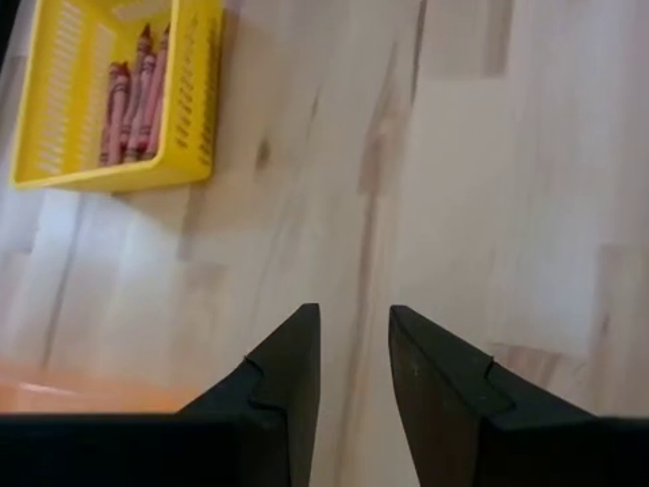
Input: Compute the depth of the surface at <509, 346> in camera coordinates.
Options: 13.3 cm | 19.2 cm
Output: 19.2 cm
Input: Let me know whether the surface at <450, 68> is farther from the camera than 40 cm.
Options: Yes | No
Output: No
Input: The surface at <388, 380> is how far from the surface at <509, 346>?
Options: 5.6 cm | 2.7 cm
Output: 5.6 cm
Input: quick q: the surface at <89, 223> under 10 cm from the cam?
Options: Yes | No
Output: No
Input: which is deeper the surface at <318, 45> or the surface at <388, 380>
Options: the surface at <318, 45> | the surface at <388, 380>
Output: the surface at <318, 45>
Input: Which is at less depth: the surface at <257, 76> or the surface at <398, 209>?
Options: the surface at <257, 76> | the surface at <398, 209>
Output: the surface at <398, 209>
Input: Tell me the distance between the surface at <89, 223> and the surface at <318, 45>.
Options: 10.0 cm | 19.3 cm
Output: 19.3 cm
